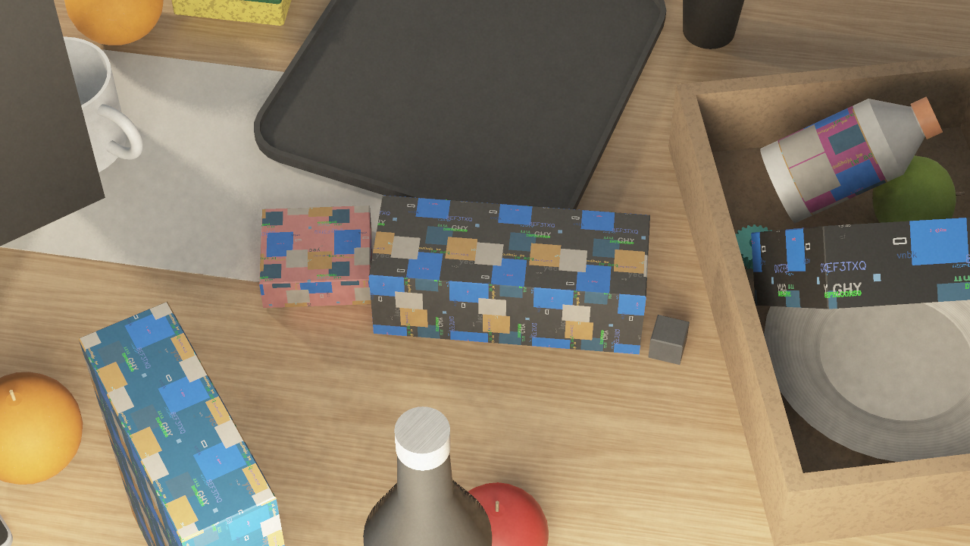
the box @ [510, 274] observed depth: 131 cm
the block @ [668, 339] distance from viewpoint: 133 cm
depth margin the surface at [442, 78] over the surface at [860, 455]: 23 cm
estimated depth of the surface at [180, 5]: 157 cm
the plate @ [878, 375] depth (from camera): 133 cm
sensor-to-surface at [769, 433] distance: 123 cm
